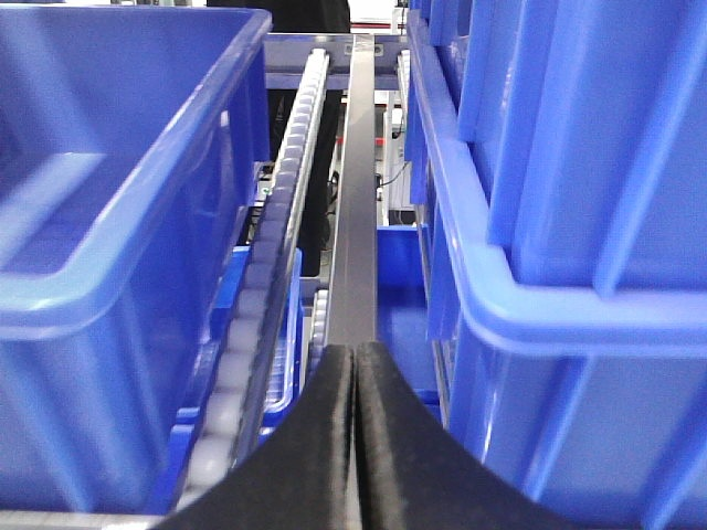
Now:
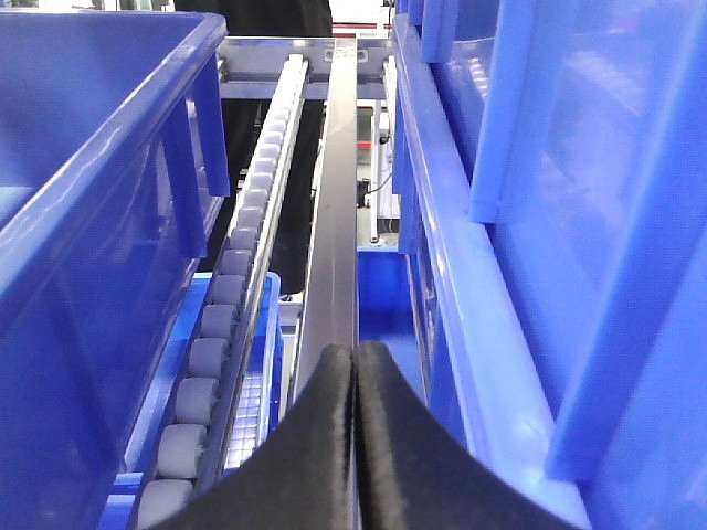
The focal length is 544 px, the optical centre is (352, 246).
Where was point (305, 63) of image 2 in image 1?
[327, 56]
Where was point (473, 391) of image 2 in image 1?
[452, 217]
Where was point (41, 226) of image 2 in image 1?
[176, 145]
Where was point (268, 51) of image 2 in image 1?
[294, 46]
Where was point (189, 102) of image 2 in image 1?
[246, 84]
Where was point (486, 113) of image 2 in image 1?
[467, 66]
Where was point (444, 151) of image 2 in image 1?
[443, 104]
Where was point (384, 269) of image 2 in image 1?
[397, 246]
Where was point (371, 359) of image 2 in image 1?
on the gripper
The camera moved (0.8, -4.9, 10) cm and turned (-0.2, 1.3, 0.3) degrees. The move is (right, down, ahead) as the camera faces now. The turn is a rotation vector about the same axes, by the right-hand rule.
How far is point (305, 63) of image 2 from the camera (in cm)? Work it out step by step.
In image 1: (327, 56)
Lens distortion: small
Corrected for the turn = (327, 56) rotated by (0.2, -1.3, -0.3) degrees = (314, 54)
Shift in x = 314 - 305 = 9 px, too small to triangulate
Depth: about 93.2 cm
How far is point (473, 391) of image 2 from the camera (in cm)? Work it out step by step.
In image 1: (452, 217)
Lens distortion: small
Corrected for the turn = (452, 217) rotated by (0.2, -1.3, -0.3) degrees = (439, 215)
Shift in y = 215 - 391 = -176 px
Pixels from centre = 215 - 246 = -31 px
Depth = (focal length * move down - pixels from centre * move ahead) / shift = (544 * (-4.9) - (-31) * 10) / (-176) = (-2665.6 - (-310)) / (-176) = -2355.6 / (-176) = 13.4 cm
